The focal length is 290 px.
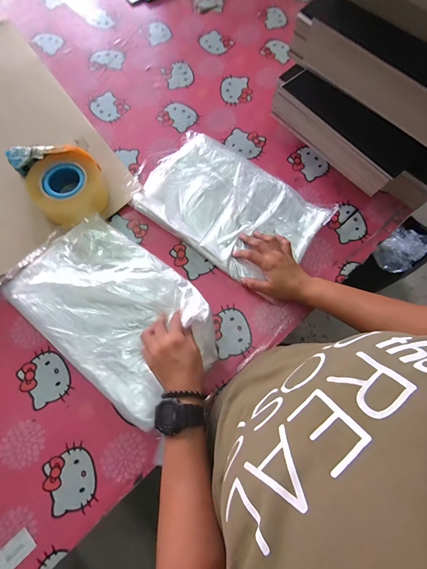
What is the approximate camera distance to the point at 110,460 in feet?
1.42

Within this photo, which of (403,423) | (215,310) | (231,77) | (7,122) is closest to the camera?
(403,423)

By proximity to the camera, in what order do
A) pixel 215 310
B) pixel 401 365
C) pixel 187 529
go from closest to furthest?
1. pixel 401 365
2. pixel 187 529
3. pixel 215 310

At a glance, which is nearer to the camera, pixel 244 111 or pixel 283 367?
pixel 283 367

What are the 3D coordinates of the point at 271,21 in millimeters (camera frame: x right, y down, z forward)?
(147, -668, 726)

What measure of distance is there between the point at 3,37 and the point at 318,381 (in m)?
0.99

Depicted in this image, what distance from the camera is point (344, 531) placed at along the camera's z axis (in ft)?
0.53

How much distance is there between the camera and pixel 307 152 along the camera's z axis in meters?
0.61

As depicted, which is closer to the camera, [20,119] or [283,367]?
[283,367]

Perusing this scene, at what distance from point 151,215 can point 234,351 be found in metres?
0.29

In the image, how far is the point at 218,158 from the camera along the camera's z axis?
58.5 cm

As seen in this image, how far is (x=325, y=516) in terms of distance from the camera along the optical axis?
17.0cm

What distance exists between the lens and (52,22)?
2.306ft

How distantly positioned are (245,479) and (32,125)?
0.72m

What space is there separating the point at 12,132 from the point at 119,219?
0.29 m

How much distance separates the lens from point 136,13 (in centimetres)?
71.7

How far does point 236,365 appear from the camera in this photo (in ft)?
1.57

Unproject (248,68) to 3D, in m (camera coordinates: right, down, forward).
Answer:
(0.082, -0.505, 0.669)

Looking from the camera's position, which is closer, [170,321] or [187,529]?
[187,529]

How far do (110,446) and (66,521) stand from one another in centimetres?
10.7

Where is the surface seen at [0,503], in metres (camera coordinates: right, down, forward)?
(-0.307, 0.315, 0.412)

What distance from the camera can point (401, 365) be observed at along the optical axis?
0.21 meters

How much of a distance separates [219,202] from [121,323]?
0.29m
